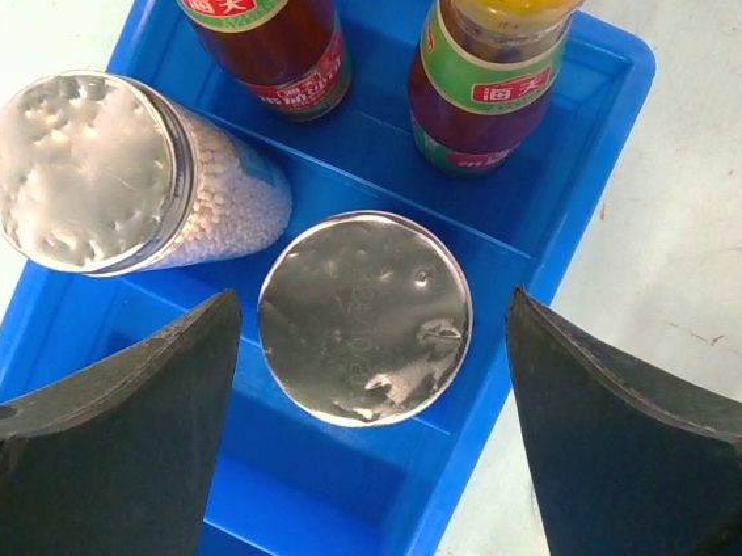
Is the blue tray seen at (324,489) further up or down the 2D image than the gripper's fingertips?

The blue tray seen at (324,489) is further down in the 2D image.

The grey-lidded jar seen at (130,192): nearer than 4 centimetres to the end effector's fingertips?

No

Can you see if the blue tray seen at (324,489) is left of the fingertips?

Yes

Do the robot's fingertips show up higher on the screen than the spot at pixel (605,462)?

Yes.

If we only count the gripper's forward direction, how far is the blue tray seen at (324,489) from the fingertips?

Looks like 0.6 centimetres.

